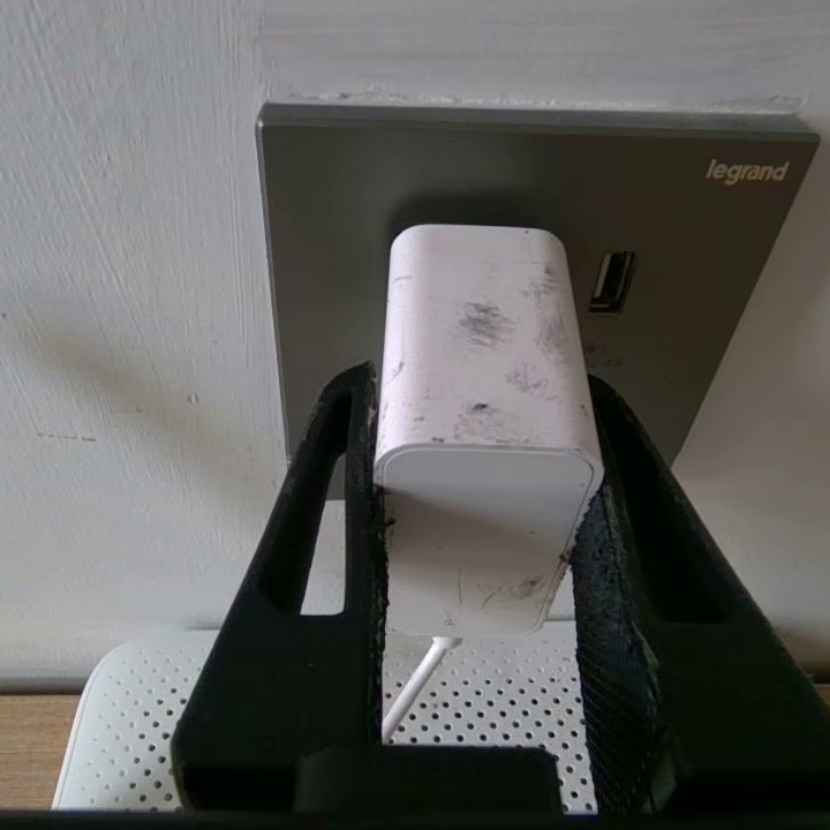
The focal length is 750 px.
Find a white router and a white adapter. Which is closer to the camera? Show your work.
White router: pixel (149, 716), depth ≈ 20.1 cm
White adapter: pixel (489, 347), depth ≈ 10.6 cm
Compare the depths: 10.6 < 20.1
Closer: white adapter
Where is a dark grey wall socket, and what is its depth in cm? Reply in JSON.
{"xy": [702, 265], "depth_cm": 13.1}
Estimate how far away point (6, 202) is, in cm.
12.8
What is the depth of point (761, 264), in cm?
13.2
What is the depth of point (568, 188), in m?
0.120
